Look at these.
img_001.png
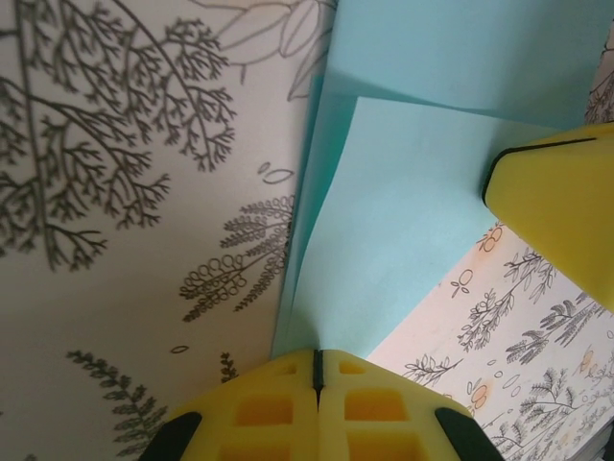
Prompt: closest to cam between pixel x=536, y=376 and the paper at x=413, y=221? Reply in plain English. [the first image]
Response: Pretty sure it's the paper at x=413, y=221.

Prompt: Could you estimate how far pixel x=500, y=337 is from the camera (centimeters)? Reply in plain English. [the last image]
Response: The depth is 14.3 centimeters.

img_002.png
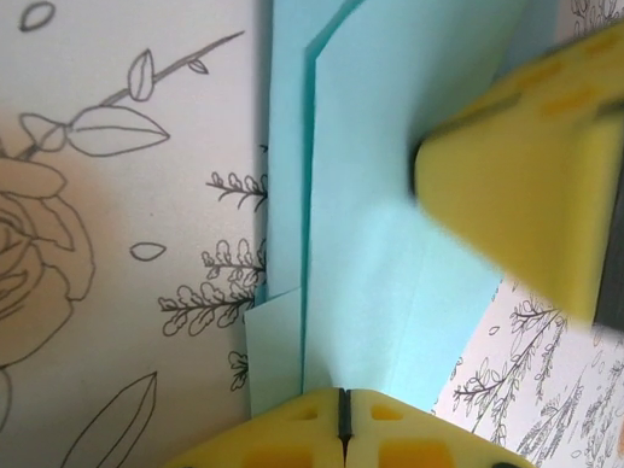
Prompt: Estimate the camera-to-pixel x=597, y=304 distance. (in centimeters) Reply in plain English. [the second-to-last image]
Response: Around 18.4 centimeters.

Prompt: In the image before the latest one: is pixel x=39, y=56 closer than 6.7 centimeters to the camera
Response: yes

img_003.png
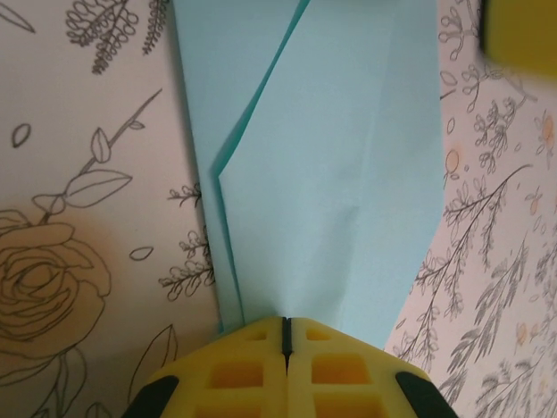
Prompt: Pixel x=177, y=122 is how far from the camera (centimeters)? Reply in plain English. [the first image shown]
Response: Maybe 6.0 centimeters.

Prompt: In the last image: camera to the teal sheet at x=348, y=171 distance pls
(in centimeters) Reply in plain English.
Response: It's about 10.3 centimeters away.

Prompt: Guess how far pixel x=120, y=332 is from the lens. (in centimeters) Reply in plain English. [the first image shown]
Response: Around 6.7 centimeters.

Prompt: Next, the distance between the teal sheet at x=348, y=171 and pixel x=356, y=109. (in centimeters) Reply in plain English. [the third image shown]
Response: 1.8 centimeters or so.

